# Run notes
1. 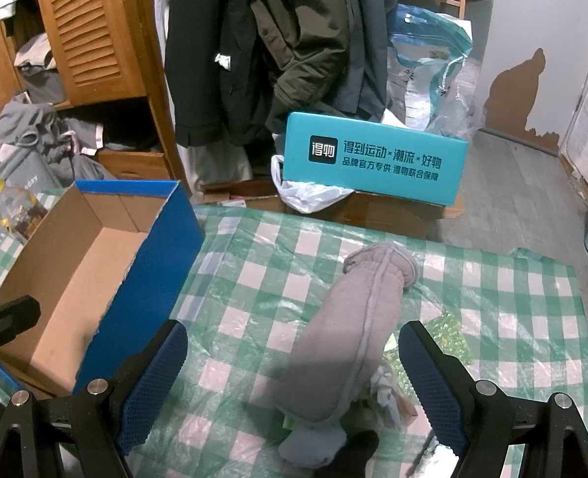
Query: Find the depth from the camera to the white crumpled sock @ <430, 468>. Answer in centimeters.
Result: 20.5 centimetres
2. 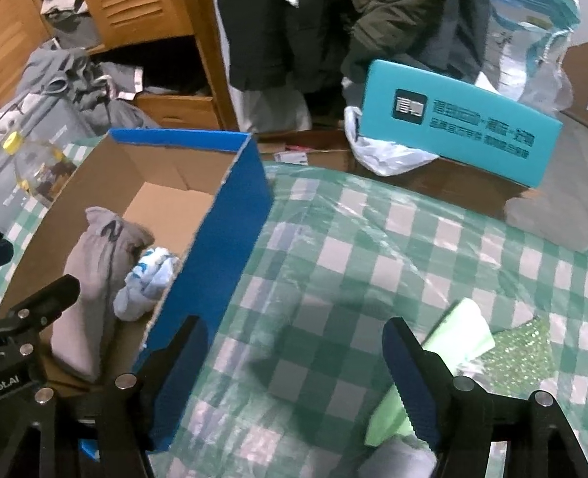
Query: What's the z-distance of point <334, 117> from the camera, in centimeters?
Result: 82.6 centimetres
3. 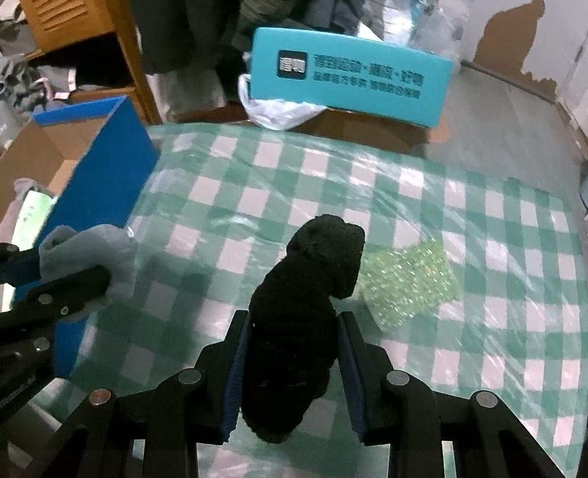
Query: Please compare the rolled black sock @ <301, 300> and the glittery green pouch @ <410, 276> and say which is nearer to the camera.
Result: the rolled black sock
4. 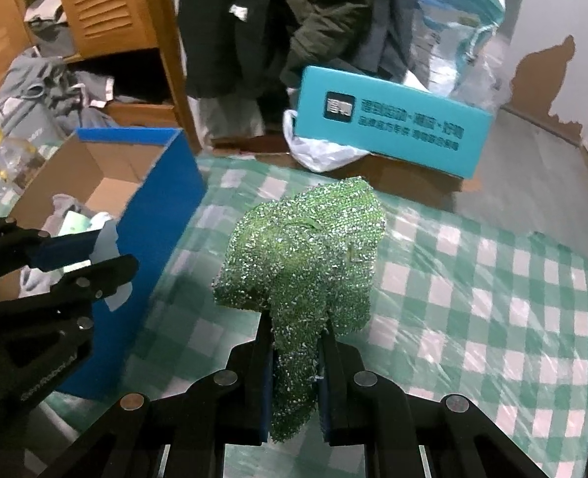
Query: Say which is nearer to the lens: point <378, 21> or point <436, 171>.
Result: point <378, 21>
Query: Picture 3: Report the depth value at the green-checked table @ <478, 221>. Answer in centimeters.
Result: 32.4 centimetres
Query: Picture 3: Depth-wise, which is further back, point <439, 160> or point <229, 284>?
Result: point <439, 160>
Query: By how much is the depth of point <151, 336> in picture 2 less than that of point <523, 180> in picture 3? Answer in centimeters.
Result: 66.2 centimetres
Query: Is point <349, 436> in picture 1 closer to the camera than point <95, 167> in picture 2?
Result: yep
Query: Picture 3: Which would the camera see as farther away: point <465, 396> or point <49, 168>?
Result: point <49, 168>
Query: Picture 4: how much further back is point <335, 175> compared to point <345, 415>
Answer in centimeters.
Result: 52.0 centimetres
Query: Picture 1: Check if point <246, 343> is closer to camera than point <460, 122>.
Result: yep
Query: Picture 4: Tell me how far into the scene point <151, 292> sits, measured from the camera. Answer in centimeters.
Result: 32.1 centimetres
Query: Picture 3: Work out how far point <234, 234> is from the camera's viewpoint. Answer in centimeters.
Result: 32.6 centimetres
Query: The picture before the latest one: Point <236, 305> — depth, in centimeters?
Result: 29.1 centimetres
